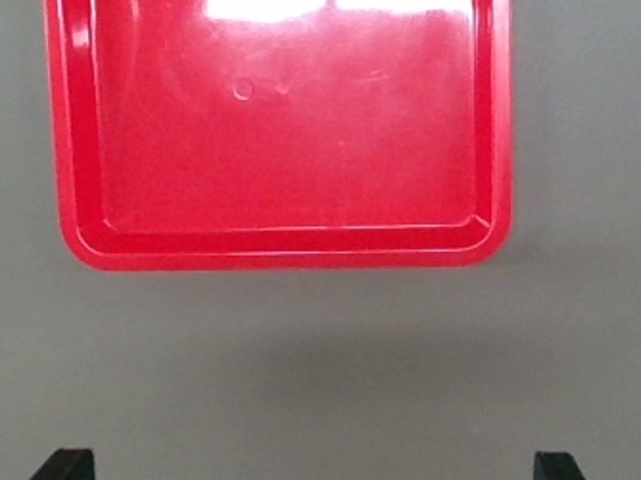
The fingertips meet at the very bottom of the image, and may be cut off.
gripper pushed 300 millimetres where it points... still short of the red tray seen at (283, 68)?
yes

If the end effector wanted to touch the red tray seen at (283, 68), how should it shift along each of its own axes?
left by 5.0 centimetres, up by 11.6 centimetres and forward by 40.2 centimetres

